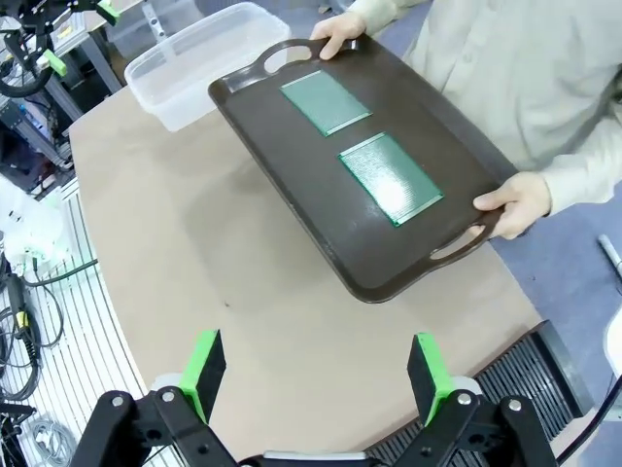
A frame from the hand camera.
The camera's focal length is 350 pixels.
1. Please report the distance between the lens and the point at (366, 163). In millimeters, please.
It's roughly 435 millimeters from the lens.
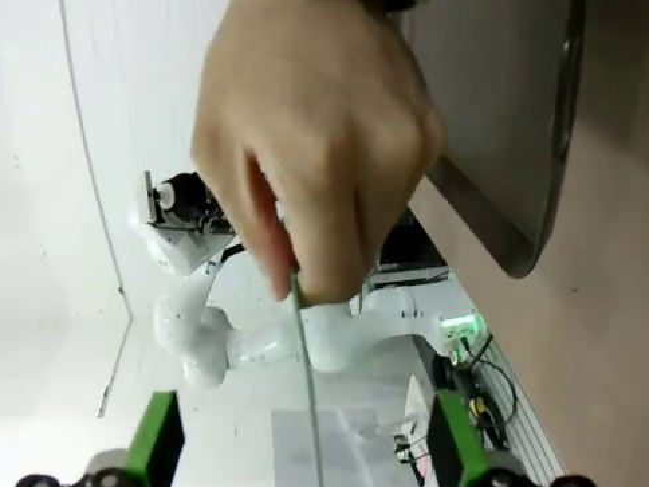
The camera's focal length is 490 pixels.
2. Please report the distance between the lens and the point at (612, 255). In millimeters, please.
It's roughly 404 millimeters from the lens.
